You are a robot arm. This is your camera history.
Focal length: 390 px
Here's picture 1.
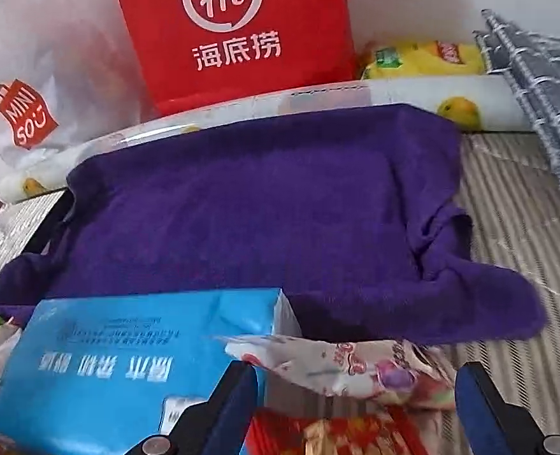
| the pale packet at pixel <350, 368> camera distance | 126 mm |
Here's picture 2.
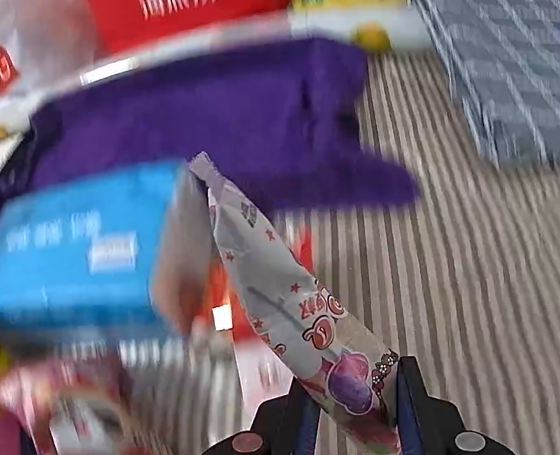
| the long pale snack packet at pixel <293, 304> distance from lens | 96 mm |
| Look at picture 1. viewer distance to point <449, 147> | 281 mm |
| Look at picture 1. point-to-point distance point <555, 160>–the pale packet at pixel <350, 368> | 231 mm |
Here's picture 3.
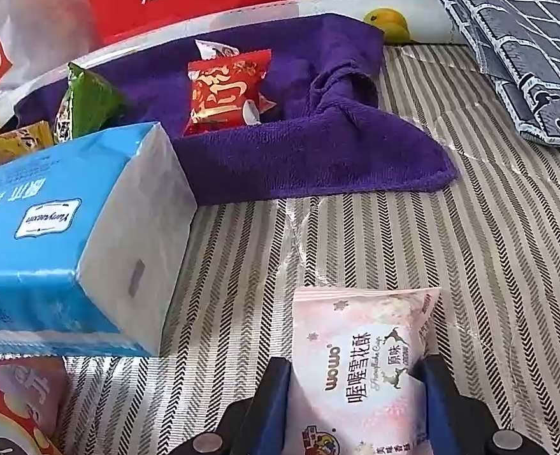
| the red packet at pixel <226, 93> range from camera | 218 mm |
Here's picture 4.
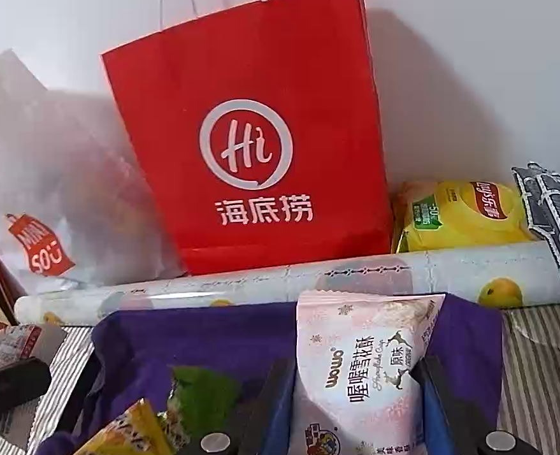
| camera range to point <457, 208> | 366 mm |
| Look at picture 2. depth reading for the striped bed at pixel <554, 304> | 171 mm |
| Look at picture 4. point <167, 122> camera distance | 334 mm |
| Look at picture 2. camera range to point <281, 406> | 91 mm |
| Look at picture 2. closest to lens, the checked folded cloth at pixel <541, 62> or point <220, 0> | The checked folded cloth at pixel <541, 62> |
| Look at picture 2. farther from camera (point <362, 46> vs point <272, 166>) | Point <362, 46> |
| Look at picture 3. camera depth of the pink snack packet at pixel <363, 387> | 99 mm |
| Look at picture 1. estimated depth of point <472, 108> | 307 mm |
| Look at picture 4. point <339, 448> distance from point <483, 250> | 274 mm |
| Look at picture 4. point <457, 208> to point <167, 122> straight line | 290 mm |
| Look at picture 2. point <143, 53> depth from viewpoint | 392 mm |
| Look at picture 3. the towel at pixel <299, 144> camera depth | 173 mm |
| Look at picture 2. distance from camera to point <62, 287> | 170 mm |
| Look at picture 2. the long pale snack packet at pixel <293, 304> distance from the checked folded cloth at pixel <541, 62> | 339 mm |
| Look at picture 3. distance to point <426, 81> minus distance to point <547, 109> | 97 mm |
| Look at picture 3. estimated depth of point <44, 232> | 116 mm |
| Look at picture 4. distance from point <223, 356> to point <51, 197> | 243 mm |
